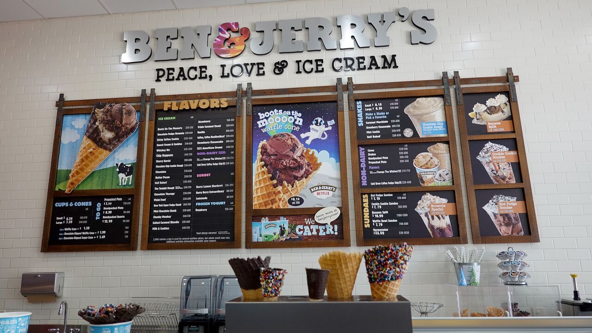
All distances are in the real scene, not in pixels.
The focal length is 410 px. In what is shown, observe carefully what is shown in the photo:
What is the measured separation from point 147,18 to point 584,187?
16.0 ft

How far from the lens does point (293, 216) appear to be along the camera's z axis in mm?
3953

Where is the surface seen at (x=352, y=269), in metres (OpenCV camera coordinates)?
(0.21, 0.39, 1.56)

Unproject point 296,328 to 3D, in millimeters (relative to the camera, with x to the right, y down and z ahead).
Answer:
(2, 562, 1419)

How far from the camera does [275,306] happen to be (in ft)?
4.70

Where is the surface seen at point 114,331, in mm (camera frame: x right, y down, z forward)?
(-1003, 916, 2262)

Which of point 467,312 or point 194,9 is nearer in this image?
point 467,312

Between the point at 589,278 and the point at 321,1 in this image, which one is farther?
the point at 321,1

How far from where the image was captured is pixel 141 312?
99.7 inches

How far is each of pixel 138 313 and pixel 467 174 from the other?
308 cm

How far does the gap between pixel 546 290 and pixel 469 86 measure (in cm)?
204

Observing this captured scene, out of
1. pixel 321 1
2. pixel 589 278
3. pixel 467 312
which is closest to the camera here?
pixel 467 312

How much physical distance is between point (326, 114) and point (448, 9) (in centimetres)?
177

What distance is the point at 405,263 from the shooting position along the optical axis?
1547 millimetres

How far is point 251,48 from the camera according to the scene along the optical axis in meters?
4.45

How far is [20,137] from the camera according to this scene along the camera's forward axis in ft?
14.7

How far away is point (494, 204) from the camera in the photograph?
3850mm

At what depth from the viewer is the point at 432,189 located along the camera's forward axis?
12.8 ft

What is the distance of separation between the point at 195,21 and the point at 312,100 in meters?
1.66

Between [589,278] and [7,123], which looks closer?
[589,278]

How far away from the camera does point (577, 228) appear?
3.77 m

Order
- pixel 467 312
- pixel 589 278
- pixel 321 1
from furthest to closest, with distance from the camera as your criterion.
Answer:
pixel 321 1
pixel 589 278
pixel 467 312

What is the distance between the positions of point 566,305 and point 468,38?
269cm
